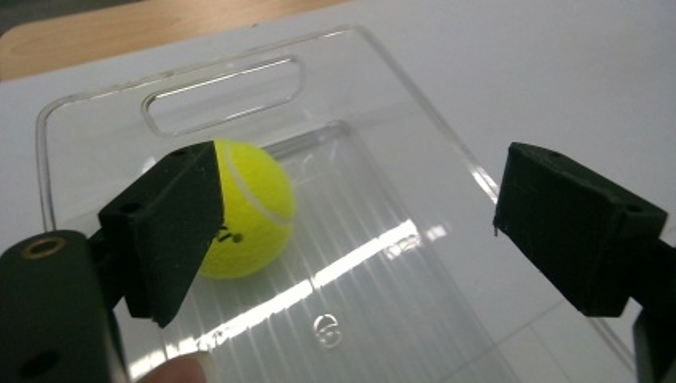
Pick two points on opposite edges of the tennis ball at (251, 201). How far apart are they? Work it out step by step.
Real span ≈ 5.8 cm
Edges: (245, 275), (257, 148)
Span in the image = √((257 − 245)² + (275 − 148)²) = 128 px
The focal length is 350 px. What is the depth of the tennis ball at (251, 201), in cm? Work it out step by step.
Depth = focal length × real span / span in the image = 350 × 5.8 / 128 = 15.9 cm
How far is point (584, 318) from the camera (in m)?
0.193
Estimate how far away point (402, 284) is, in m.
0.193
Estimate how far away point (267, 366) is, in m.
0.167
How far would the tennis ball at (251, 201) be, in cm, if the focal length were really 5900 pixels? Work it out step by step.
Depth = focal length × real span / span in the image = 5900 × 5.8 / 128 = 267.3 cm
